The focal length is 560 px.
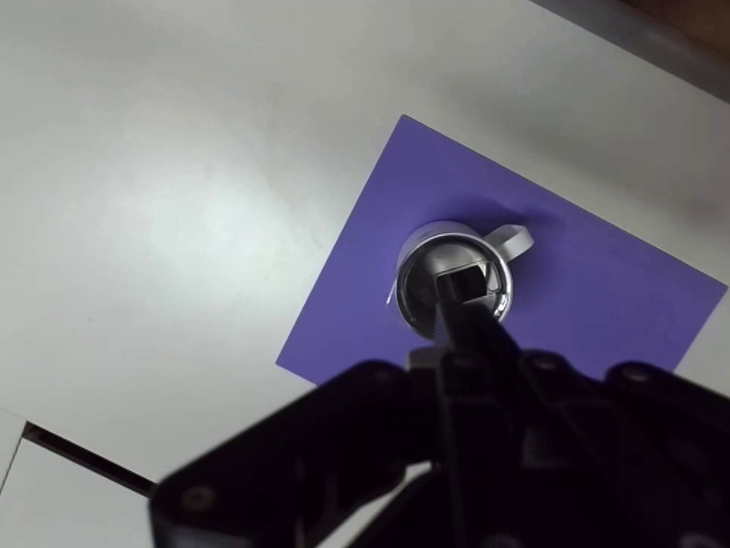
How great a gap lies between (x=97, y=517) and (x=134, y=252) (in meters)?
0.286

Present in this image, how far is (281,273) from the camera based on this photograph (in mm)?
519

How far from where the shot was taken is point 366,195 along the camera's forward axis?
1.637ft

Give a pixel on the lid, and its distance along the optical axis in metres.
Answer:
(419, 278), 0.417 metres

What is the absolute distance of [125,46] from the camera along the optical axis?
0.491 m

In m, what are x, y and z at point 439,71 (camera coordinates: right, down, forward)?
(0.064, -0.172, 0.474)

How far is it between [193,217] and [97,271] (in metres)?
0.110

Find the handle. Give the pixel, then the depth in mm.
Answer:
(513, 241), 415 mm

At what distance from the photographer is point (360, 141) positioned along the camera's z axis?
0.490 m

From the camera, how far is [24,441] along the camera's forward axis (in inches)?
22.51

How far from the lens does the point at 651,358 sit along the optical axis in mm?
508

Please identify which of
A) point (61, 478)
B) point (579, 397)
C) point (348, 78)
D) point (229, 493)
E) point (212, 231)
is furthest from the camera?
point (61, 478)

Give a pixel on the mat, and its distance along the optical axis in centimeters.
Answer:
(371, 228), 50.4 centimeters

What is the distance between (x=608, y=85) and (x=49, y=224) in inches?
20.34

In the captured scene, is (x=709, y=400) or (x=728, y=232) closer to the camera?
(x=709, y=400)

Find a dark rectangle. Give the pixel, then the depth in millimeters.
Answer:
(463, 283), 413 millimeters

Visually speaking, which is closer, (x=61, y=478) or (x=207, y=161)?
(x=207, y=161)

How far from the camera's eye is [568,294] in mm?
502

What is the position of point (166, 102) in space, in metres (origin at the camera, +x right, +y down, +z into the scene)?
(-0.176, -0.152, 0.498)

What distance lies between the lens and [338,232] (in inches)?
19.99

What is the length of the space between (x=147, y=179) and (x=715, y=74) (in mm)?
497
